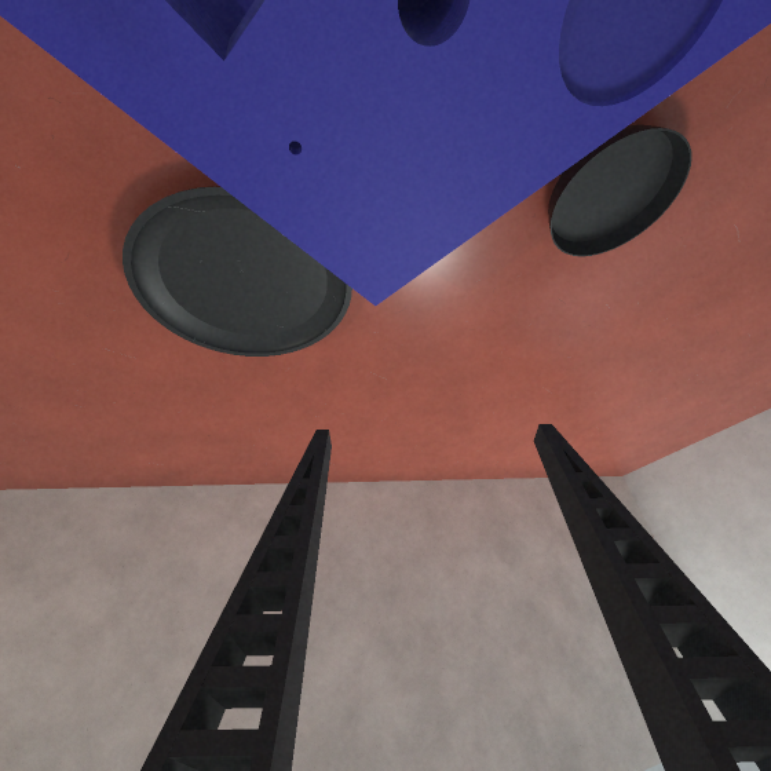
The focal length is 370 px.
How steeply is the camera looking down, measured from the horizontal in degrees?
33
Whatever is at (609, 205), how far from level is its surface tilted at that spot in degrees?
0
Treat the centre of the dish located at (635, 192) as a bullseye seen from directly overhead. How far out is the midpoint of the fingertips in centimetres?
15
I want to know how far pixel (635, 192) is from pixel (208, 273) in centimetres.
28
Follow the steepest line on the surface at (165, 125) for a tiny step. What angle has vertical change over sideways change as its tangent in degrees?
0
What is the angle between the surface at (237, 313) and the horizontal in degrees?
0
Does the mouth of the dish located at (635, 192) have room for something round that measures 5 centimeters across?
Yes
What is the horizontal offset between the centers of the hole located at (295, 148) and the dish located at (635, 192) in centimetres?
20
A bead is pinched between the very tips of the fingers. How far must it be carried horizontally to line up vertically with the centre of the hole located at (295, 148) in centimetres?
6
